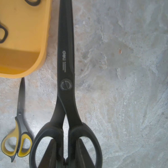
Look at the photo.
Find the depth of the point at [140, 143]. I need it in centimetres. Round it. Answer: Approximately 25 cm
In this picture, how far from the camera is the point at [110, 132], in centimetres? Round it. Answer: Approximately 23 cm
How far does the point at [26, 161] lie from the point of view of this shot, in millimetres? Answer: Approximately 200 mm
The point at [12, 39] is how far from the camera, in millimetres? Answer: Approximately 177 mm
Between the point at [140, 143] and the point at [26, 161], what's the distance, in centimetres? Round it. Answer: Approximately 28 cm
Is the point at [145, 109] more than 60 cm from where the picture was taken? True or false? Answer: False
